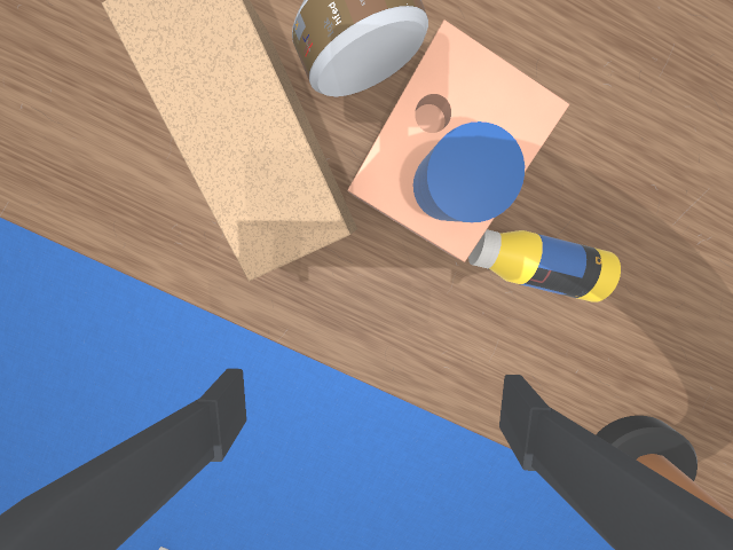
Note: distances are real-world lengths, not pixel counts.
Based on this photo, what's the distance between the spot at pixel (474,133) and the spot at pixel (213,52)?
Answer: About 5.8 inches.
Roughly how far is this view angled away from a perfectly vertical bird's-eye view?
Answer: About 11°.
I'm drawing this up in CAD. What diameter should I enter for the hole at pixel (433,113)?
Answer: About 0.9 inches.
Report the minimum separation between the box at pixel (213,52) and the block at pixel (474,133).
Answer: About 0.3 inches.
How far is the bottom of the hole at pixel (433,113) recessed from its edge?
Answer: About 0.8 inches.
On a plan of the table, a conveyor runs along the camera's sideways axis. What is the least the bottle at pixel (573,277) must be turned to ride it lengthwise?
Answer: About 14°.
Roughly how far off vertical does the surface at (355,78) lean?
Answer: About 0°.
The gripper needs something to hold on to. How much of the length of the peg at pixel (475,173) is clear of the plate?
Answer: About 2.3 inches.
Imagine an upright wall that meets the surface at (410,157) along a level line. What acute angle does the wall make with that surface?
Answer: About 90°.
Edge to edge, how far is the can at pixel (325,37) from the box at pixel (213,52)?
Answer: About 0.6 inches.
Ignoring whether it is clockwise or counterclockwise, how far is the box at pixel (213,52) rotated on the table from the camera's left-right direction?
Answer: About 66°.
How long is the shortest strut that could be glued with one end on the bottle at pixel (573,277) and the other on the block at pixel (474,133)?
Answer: About 0.2 inches.
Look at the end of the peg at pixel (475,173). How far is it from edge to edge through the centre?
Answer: About 1.9 inches.
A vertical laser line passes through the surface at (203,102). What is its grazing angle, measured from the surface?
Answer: About 90°.
